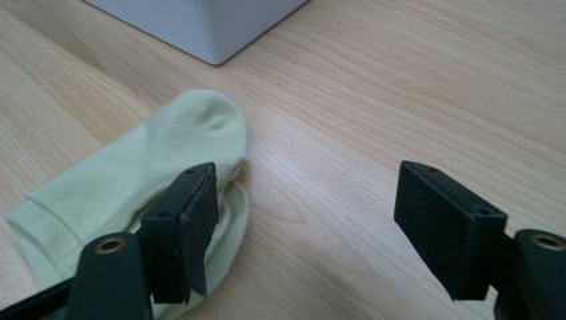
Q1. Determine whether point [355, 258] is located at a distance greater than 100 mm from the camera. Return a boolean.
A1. True

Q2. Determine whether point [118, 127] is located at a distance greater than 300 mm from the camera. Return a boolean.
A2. False

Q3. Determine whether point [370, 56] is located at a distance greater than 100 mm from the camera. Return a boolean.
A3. True

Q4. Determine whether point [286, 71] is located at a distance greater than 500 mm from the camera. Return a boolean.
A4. False

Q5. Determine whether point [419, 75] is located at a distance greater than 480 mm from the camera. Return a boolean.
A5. False

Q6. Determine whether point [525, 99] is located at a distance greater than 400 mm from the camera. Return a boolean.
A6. False

